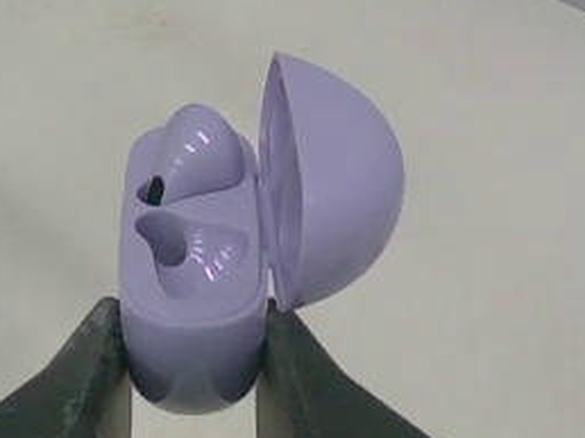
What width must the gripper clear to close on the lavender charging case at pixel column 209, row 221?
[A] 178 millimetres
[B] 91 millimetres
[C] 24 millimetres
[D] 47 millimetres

[D]

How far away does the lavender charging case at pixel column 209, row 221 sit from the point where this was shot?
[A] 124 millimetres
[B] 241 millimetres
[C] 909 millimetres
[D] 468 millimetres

[A]

